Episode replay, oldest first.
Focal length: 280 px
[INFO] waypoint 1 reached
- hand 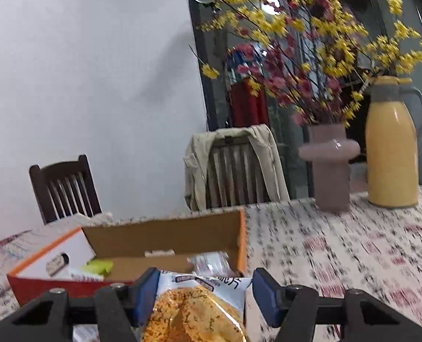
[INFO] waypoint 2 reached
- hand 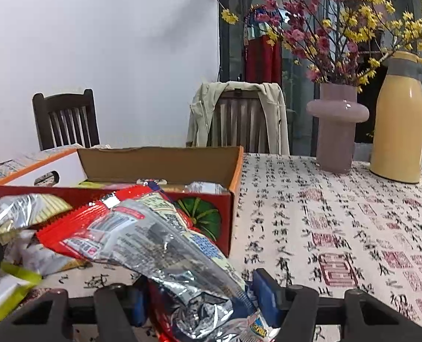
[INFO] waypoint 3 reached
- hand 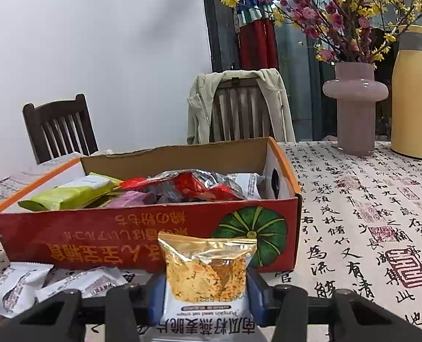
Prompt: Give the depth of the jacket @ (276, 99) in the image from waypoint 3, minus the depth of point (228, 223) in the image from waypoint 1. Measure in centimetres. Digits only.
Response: 85.3

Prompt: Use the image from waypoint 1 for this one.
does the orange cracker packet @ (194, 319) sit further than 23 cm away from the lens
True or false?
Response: false

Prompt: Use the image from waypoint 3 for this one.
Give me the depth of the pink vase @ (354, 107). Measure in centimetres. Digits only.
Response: 51.7

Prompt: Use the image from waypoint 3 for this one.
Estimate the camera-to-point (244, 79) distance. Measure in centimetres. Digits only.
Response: 136.9

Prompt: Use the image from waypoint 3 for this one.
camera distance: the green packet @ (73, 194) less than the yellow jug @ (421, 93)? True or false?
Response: true

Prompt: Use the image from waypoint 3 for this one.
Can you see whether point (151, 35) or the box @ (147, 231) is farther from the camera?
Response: point (151, 35)

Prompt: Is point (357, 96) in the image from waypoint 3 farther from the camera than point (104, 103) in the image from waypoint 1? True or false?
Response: false

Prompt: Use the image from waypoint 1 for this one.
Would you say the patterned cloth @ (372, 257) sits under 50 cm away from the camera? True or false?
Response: true

